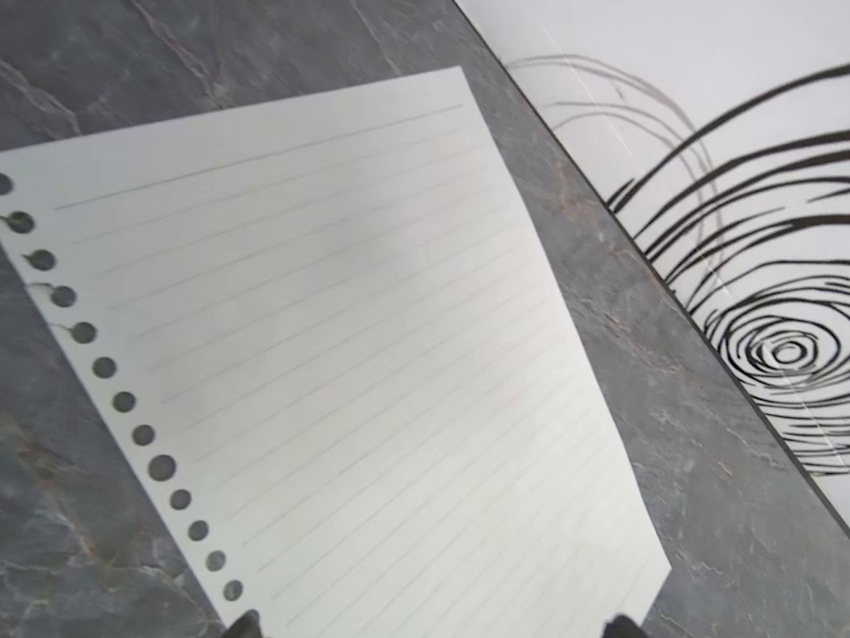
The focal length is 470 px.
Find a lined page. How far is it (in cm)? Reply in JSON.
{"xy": [287, 277], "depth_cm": 15.3}
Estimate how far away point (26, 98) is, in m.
0.122
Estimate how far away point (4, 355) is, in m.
0.113
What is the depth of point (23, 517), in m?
0.111
